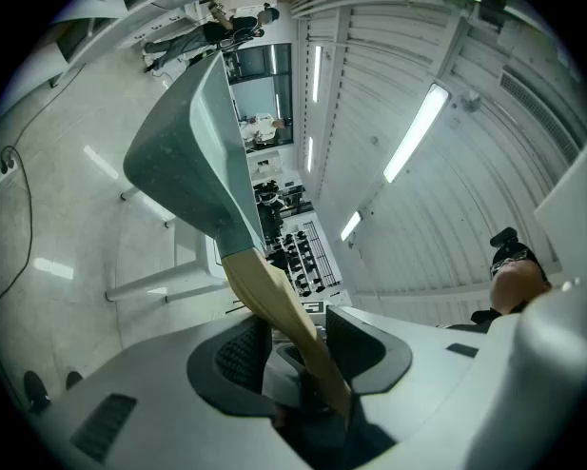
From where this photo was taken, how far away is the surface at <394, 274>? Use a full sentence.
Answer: From the lens, the surface at <394, 274> is about 259 cm away.
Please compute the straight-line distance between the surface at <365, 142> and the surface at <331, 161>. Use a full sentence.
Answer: Taking depth into account, the surface at <365, 142> and the surface at <331, 161> are 160 cm apart.
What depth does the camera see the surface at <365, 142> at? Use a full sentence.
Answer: The surface at <365, 142> sits 223 cm from the camera.
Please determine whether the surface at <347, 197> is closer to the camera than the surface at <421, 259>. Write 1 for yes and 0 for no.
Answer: 0
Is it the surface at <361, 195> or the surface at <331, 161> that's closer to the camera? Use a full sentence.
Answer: Measured from the camera, the closer of the surface at <361, 195> and the surface at <331, 161> is the surface at <361, 195>.
